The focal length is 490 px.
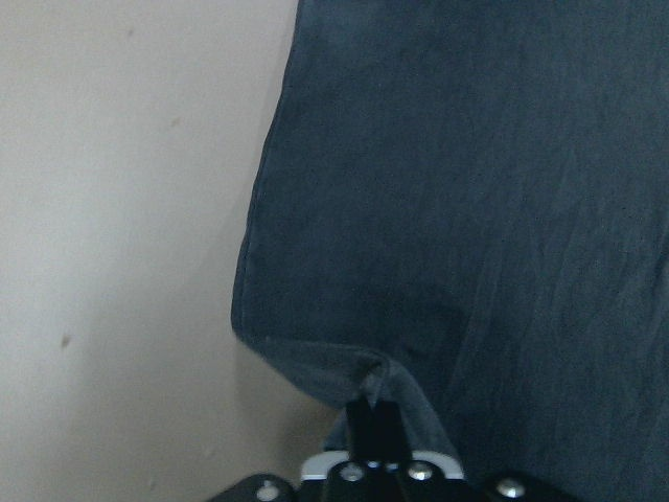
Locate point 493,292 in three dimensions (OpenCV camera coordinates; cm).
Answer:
(7.3, 1.8, 22.4)

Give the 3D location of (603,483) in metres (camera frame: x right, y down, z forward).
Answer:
(0.110, 0.094, 0.198)

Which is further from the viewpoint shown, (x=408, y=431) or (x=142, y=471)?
(x=142, y=471)

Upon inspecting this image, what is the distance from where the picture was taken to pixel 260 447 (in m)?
0.21

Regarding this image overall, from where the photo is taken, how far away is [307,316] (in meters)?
0.20

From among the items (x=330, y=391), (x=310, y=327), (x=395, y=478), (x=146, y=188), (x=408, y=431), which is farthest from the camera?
(x=146, y=188)

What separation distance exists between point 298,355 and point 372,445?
69 mm

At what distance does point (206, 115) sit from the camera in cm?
24.1

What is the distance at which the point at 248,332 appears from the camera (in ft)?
0.67

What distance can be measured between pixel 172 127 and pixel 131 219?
0.05 meters

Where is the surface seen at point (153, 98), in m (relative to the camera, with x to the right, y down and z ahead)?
(-0.089, -0.076, 0.239)

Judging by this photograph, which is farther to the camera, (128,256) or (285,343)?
(128,256)

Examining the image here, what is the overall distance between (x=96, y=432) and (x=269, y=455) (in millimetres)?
75

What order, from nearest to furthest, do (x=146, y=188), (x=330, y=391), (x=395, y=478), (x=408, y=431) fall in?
(x=395, y=478) < (x=408, y=431) < (x=330, y=391) < (x=146, y=188)

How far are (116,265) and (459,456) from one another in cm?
16.9

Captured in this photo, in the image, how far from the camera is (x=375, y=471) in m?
0.11

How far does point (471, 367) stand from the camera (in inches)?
8.25

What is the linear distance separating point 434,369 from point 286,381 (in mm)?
66

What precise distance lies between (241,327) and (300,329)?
0.03m

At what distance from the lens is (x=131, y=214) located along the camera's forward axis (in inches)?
9.04

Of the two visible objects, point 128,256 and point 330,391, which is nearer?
point 330,391

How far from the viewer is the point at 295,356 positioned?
185 millimetres

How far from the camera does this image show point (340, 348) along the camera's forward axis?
172 mm
